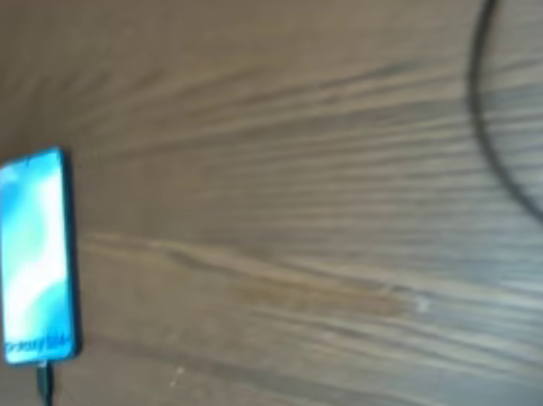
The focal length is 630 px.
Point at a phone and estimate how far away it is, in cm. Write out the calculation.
Pixel: (34, 177)
Endpoints: (31, 155), (42, 363)
Size in pixels = √((42 − 31)² + (363 − 155)²) = 208 px
Real size ≈ 15.9 cm
Distance from the camera = focal length × real size ÷ size in pixels = 630 × 15.9 ÷ 208 = 48.2 cm
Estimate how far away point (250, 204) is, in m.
0.406
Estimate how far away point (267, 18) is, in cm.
41.3
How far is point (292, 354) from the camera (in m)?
0.384
